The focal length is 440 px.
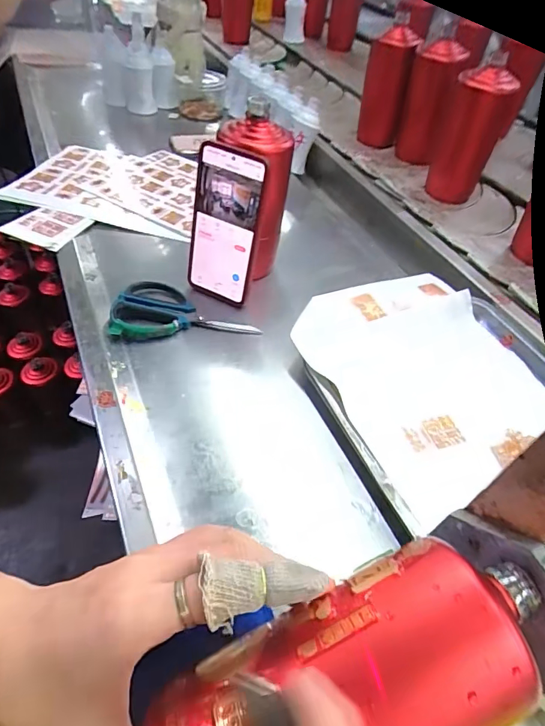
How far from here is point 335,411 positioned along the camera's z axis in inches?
16.37

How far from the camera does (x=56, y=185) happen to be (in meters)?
0.67

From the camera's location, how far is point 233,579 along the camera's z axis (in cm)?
19.0

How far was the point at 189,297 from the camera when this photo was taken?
1.808 ft

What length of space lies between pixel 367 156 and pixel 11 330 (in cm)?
94.7

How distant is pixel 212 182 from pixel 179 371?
0.20 metres

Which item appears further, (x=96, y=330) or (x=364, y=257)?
(x=364, y=257)

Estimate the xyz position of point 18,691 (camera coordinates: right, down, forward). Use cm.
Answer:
(-11.0, 14.2, 18.8)

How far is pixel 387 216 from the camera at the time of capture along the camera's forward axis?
2.244 feet

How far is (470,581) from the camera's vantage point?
214 millimetres

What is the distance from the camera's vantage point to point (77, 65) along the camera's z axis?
3.584 ft

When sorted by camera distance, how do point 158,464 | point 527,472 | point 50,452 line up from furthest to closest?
1. point 50,452
2. point 158,464
3. point 527,472

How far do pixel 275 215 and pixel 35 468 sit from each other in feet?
2.58

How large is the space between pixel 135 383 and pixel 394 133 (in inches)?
28.82

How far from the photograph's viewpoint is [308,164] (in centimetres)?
83.8

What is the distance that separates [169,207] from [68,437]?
0.59 meters

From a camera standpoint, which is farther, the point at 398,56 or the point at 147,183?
the point at 398,56

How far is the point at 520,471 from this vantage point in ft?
0.77

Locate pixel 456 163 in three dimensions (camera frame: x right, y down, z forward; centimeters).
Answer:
(30.1, -32.6, 71.4)

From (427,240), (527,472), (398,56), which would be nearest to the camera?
(527,472)

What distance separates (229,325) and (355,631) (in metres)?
0.36

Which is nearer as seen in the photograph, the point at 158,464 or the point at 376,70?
the point at 158,464

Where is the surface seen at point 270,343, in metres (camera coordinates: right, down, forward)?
(-0.002, -0.021, 0.478)
